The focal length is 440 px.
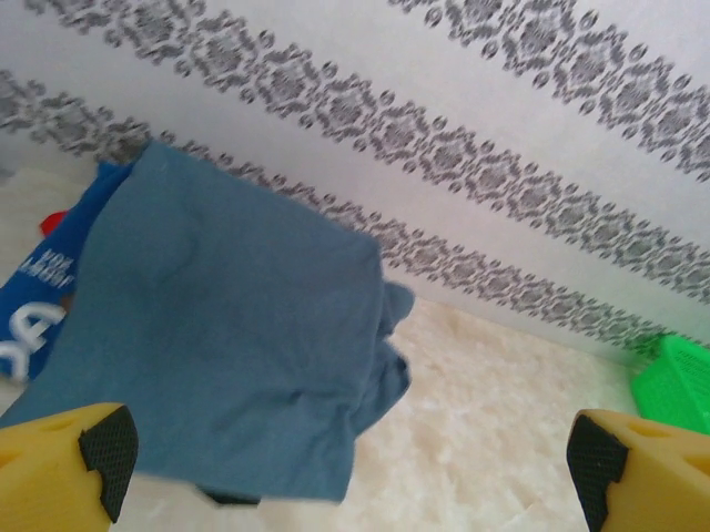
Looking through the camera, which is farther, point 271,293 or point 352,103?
point 352,103

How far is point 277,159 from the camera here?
461 mm

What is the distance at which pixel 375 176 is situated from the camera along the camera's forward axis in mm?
478

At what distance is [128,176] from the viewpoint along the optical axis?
333 mm

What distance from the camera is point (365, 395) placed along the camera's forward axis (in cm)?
32.9

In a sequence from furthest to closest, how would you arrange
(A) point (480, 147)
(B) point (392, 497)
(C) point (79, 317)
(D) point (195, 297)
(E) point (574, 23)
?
1. (A) point (480, 147)
2. (B) point (392, 497)
3. (E) point (574, 23)
4. (D) point (195, 297)
5. (C) point (79, 317)

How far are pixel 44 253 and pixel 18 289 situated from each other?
28mm

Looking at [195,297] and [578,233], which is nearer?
[195,297]

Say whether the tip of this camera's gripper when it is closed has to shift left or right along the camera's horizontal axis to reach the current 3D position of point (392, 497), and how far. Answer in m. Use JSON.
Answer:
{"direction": "right", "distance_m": 0.041}

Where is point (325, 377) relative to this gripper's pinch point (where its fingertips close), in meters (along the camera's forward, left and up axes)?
(0.225, 0.017, -0.044)

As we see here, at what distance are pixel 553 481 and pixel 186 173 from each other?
522 mm

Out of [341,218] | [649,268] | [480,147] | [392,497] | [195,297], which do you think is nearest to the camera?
[195,297]

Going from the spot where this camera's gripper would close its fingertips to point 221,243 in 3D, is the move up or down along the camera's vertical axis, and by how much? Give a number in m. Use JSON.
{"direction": "up", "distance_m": 0.055}

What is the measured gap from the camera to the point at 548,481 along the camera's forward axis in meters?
0.509

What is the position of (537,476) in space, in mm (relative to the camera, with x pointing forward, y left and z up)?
(506, -222, -242)

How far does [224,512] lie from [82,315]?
18.9cm

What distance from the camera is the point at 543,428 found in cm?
56.1

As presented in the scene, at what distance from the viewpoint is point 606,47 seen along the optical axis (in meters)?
0.380

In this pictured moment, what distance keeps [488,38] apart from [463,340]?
0.376 m

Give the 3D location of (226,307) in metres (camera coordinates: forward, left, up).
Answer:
(0.314, 0.087, -0.027)

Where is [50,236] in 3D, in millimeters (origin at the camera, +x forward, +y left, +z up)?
(298, 205, 23)

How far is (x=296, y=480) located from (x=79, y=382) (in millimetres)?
154

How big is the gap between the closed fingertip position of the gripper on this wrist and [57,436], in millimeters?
55

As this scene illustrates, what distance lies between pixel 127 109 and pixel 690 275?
0.722 meters

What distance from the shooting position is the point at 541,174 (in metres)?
0.475

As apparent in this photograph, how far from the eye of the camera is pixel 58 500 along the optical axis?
0.237ft

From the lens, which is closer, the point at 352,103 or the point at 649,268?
the point at 352,103
